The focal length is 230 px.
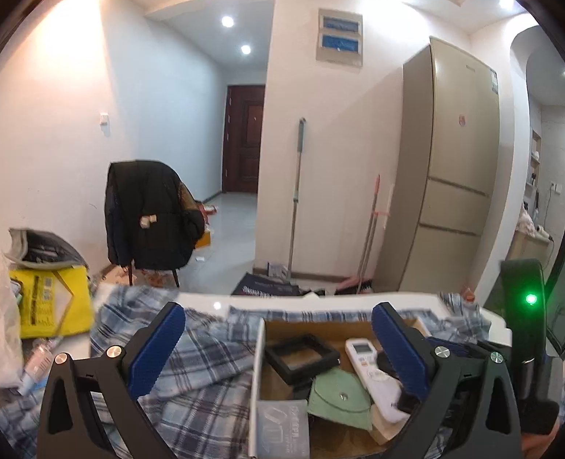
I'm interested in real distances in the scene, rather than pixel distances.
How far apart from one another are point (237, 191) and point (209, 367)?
13.932 ft

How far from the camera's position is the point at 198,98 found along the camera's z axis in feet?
8.811

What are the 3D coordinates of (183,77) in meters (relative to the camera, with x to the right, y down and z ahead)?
(-1.236, -1.942, 2.155)

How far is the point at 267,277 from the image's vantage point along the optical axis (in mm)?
1708

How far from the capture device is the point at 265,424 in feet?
0.466

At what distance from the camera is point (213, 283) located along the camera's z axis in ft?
5.340

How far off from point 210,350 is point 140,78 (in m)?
2.348

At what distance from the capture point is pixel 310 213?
1556 mm

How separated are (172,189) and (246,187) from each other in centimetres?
312.6

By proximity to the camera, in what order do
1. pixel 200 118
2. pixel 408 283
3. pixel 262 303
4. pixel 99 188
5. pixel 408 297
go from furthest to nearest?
pixel 200 118, pixel 99 188, pixel 408 283, pixel 408 297, pixel 262 303

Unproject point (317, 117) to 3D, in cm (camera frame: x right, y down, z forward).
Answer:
(23.4, -74.3, 134.6)

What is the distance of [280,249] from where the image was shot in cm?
167.0

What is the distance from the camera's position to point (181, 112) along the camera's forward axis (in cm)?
235.7

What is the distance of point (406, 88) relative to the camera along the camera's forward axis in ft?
3.683

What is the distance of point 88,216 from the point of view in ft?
4.045

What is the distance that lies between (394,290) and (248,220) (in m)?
2.199

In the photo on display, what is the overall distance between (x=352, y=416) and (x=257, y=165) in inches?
164.56

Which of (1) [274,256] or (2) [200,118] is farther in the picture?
(2) [200,118]

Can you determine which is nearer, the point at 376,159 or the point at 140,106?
the point at 376,159

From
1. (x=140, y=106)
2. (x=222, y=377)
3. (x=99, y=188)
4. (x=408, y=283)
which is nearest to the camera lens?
(x=222, y=377)

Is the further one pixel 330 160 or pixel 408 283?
pixel 330 160

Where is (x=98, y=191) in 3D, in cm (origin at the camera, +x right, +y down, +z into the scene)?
(-144.8, -32.4, 131.4)

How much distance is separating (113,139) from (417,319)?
2.143 meters
